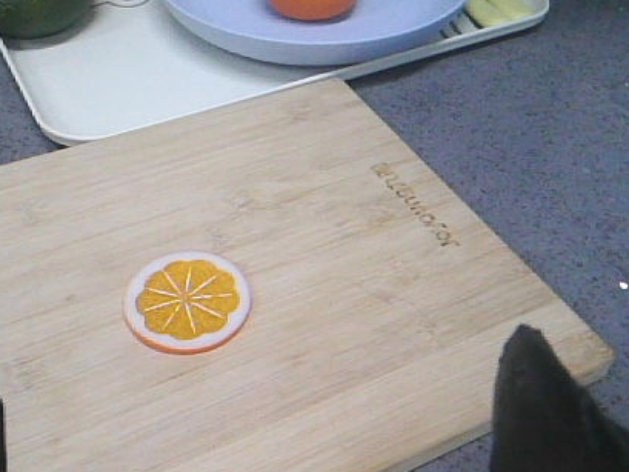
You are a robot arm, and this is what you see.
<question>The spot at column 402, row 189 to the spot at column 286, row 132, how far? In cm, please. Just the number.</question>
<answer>7.8</answer>
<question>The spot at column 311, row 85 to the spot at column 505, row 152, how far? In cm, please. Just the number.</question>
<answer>12.3</answer>
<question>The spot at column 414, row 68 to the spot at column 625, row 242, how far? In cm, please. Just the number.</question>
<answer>18.6</answer>
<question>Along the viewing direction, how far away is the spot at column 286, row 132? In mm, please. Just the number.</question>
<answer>434</answer>
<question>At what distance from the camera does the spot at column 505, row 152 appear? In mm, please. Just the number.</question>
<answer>451</answer>
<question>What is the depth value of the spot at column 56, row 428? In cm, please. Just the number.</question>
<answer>29.1</answer>
